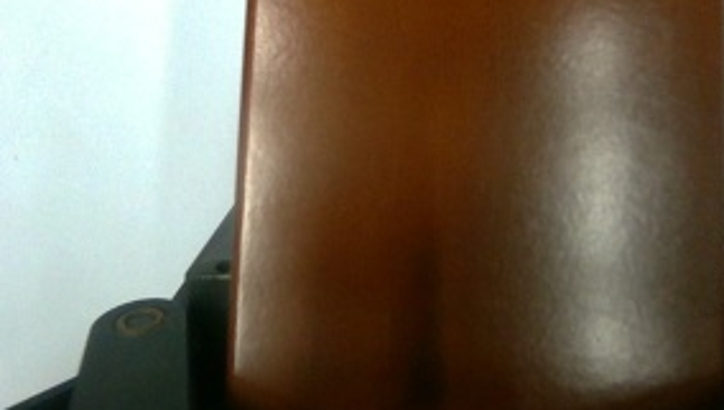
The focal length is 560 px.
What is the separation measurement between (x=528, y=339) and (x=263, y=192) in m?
0.036

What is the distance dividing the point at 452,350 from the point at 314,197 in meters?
0.024

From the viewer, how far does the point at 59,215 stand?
0.204 m

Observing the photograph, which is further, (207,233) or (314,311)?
(207,233)

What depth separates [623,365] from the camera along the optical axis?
0.065 meters

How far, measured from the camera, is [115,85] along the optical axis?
0.632 ft

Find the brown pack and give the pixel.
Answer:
[480,174]

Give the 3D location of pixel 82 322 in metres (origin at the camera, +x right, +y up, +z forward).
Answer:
(-0.106, -0.045, 0.214)

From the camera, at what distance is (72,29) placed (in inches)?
7.42

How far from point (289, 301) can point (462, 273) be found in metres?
0.021

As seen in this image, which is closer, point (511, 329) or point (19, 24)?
point (511, 329)

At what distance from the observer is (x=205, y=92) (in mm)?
192

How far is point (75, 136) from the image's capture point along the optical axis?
0.646 ft

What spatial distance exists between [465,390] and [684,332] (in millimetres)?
27

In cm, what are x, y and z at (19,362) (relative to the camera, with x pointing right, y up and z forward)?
(-13.3, -6.1, 21.8)

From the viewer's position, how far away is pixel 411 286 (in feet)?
0.214

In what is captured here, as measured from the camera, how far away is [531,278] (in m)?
0.064
